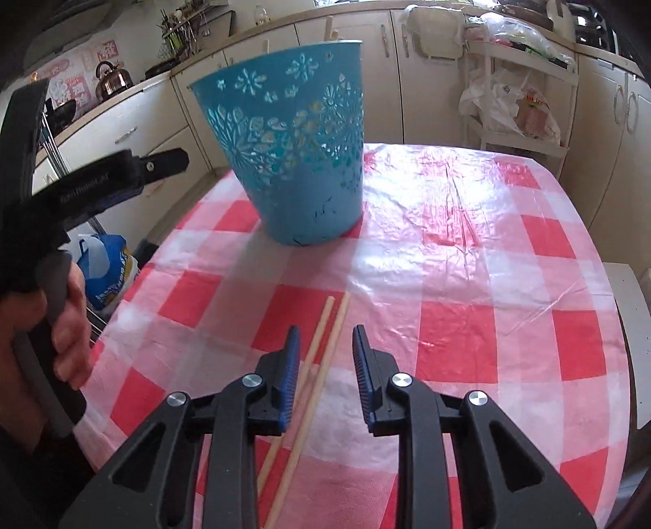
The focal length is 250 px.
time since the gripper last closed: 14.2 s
closer to camera: the checked worktop located at column 467, row 252 or the point at column 395, row 343? The point at column 395, row 343.
How much is the distance from the checked worktop located at column 467, row 252 to the point at column 216, row 327? 21.0cm.
I need to know: is the point at column 307, row 244 nearer the camera than the point at column 397, row 473 is? (yes/no) No.
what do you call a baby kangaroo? a joey
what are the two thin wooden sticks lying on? the tablecloth on the table
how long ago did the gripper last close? it last closed 14.2 s ago.
nearer the camera? the point at column 232, row 141 or the point at column 361, row 179 The point at column 232, row 141.
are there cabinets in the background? yes, there are
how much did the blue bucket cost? i can't tell its price from a photo.
